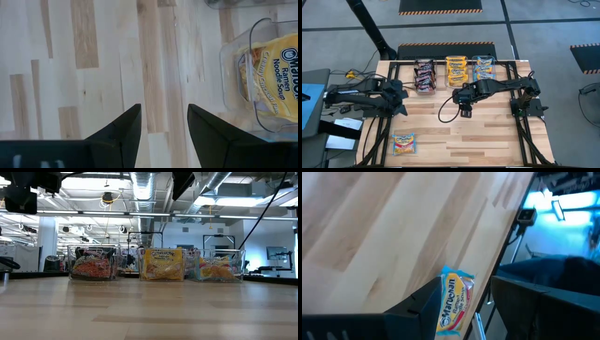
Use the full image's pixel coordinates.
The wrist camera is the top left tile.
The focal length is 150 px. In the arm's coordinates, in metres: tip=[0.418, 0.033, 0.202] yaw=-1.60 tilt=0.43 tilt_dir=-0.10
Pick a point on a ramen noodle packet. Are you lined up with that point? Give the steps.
Ramen noodle packet: pixel (270, 79)
Going straight down, the gripper lands at: (151, 100)
Offset right in the image ≈ 0.204 m
Offset up in the image ≈ 0.039 m
Image right, in the arm's axes = (cos(yaw), sin(yaw)) = (cos(-1.60), sin(-1.60)) = (-0.029, -1.000)
Image up, in the arm's axes = (-sin(yaw), cos(yaw)) = (1.000, -0.029)
Move = offset right · image right + offset up · image up = 0.204 · (-0.029, -1.000) + 0.039 · (1.000, -0.029) = (0.033, -0.205) m
New position = tip + move = (0.418, 0.033) + (0.033, -0.205) = (0.451, -0.172) m
Distance to move = √(0.033² + (-0.205)²) = 0.208 m
Lined up (within 0.02 m)? 0.208 ≥ 0.02, so no
